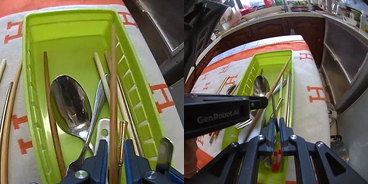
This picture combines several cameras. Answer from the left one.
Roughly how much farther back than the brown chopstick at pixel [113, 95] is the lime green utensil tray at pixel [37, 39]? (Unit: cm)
The gap is 4.7 centimeters.

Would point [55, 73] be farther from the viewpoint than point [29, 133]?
Yes

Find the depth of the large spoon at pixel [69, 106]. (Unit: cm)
Roughly 15.3 centimeters from the viewpoint.

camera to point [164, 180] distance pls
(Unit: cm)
Approximately 6.5 centimeters.

